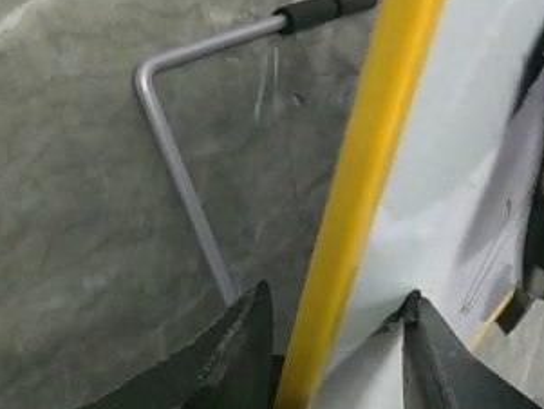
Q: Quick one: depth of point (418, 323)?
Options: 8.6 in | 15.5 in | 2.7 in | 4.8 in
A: 4.8 in
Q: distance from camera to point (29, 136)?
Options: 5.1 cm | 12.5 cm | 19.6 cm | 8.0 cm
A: 19.6 cm
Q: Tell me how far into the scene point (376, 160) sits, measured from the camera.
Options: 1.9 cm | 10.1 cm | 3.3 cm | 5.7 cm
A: 10.1 cm
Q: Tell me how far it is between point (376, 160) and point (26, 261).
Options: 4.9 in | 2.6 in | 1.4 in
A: 4.9 in
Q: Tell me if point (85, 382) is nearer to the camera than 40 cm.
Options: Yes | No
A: Yes
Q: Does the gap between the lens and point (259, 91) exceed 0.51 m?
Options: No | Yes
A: No
